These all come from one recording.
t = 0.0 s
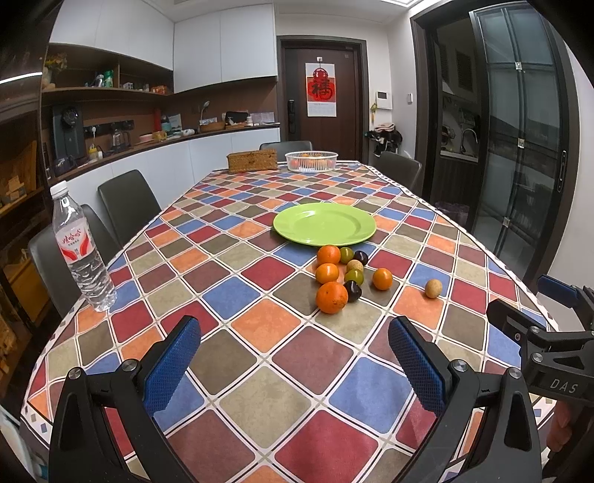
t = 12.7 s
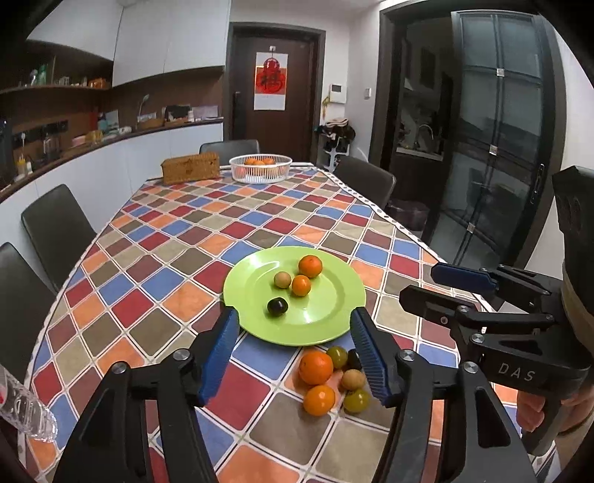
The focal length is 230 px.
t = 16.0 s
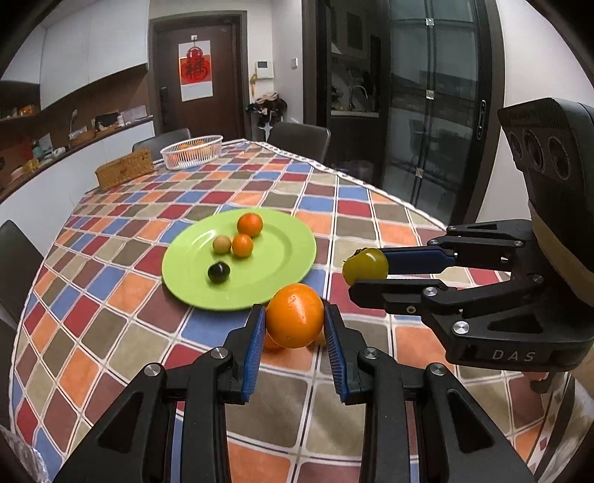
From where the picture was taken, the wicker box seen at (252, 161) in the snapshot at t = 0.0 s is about 107.1 cm away.
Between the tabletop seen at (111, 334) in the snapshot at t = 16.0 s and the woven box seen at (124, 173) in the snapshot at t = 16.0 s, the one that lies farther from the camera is the woven box.
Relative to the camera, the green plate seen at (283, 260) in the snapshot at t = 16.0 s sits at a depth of 30.8 cm.
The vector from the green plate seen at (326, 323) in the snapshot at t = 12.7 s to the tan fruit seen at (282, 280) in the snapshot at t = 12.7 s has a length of 9.9 cm.
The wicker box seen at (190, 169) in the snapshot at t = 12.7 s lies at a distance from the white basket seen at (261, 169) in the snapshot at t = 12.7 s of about 30.4 cm.
